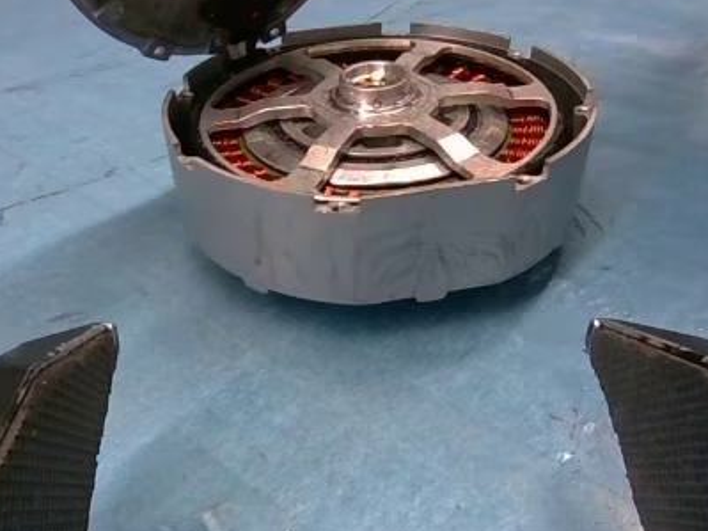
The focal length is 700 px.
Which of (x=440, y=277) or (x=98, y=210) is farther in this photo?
(x=98, y=210)

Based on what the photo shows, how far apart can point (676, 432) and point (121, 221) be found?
0.14 metres

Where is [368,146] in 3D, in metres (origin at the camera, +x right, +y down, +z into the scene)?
(0.003, -0.025, 0.152)

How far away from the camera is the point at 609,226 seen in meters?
0.18

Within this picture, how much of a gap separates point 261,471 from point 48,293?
73mm

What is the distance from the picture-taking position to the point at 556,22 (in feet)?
0.94

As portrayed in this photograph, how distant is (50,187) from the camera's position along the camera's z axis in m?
0.20

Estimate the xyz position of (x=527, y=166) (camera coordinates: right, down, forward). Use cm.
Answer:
(3.4, -1.9, 14.1)

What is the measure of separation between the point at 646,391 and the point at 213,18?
0.14 m

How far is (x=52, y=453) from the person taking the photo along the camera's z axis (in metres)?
0.08

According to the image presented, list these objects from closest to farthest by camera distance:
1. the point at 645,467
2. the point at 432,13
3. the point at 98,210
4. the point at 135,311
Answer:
1. the point at 645,467
2. the point at 135,311
3. the point at 98,210
4. the point at 432,13

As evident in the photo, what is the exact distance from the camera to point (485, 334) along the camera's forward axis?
146 millimetres

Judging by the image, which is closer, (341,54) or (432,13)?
(341,54)

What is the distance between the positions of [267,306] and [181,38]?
7.3 cm

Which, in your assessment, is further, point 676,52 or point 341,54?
point 676,52

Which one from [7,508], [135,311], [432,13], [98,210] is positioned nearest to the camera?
[7,508]

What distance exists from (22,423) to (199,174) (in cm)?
7.6

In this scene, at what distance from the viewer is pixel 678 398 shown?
8.5 cm

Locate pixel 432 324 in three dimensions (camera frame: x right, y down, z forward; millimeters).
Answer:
(16, 12, 149)

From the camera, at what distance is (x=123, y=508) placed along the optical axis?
113 millimetres

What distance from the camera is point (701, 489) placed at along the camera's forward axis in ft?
0.26

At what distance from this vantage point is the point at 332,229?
130mm

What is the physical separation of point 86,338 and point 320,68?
108 millimetres
